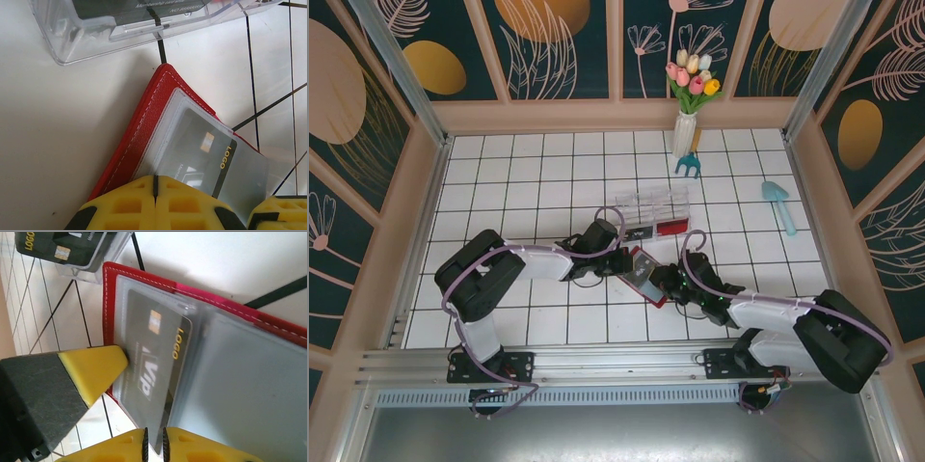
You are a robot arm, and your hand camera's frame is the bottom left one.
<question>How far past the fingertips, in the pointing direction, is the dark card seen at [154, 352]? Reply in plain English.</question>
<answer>Along the gripper's pointing direction, the dark card seen at [154, 352] lies ahead of the fingertips by 3.9 cm.</answer>
